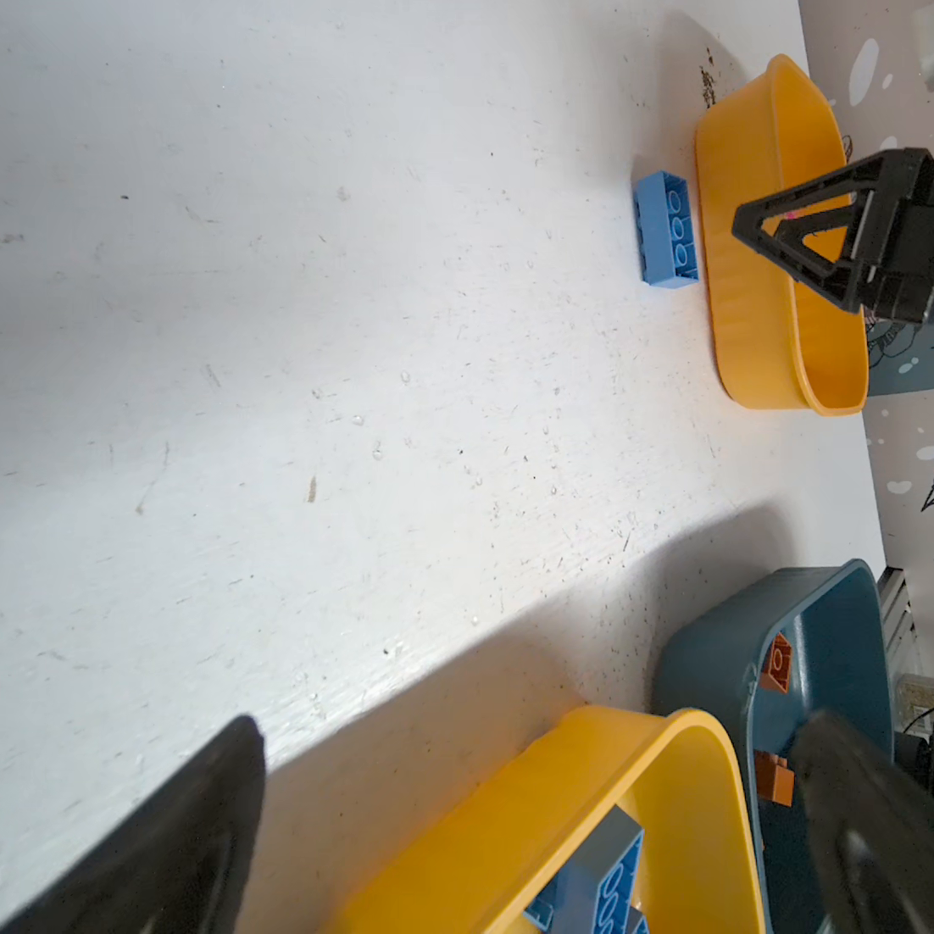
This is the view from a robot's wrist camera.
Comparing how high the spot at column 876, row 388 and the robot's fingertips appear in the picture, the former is higher.
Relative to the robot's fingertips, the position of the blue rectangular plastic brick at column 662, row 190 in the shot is higher.
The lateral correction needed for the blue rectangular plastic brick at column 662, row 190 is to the right.
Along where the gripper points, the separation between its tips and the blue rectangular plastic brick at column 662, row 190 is 12.2 inches.
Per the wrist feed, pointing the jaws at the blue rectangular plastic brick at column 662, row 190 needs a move up.
